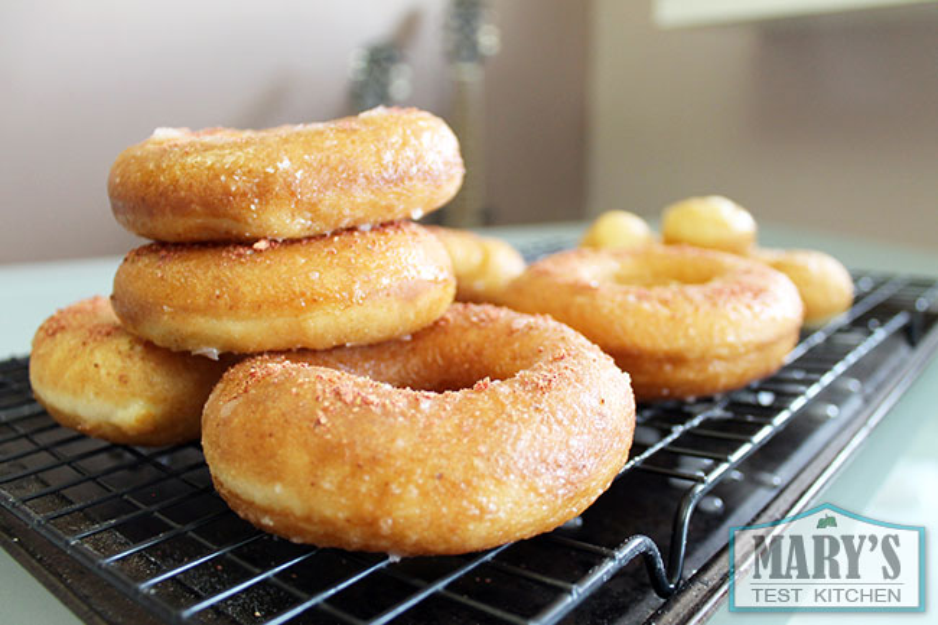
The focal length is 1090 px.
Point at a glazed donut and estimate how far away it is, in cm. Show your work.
Location: (423, 438)
Opposite edges: (207, 459), (631, 412)
Apparent size = √((631 - 207)² + (459 - 412)²) = 427 px
Real size ≈ 9.3 cm
Distance from the camera = focal length · real size / apparent size = 1090 · 9.3 / 427 = 23.7 cm
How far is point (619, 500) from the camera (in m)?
0.278
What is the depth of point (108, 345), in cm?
29.0
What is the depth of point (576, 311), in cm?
33.1
